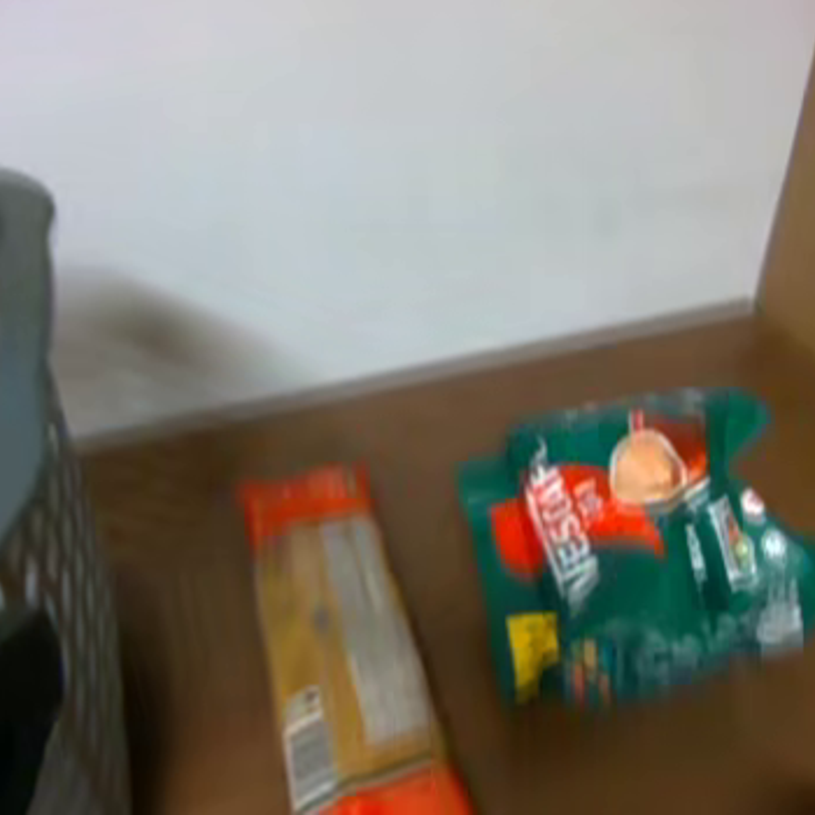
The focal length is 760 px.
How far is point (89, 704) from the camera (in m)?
0.303
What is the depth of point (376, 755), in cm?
38.1
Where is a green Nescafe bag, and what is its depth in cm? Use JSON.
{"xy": [653, 580], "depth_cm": 42.4}
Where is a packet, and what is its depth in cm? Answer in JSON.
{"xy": [362, 736], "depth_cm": 38.8}
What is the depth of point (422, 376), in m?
0.690
